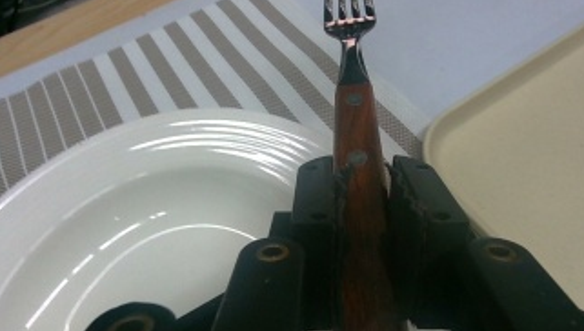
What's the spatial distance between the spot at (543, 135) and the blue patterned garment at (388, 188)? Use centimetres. No blue patterned garment in view.
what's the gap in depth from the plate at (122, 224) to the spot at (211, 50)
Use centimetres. 9.0
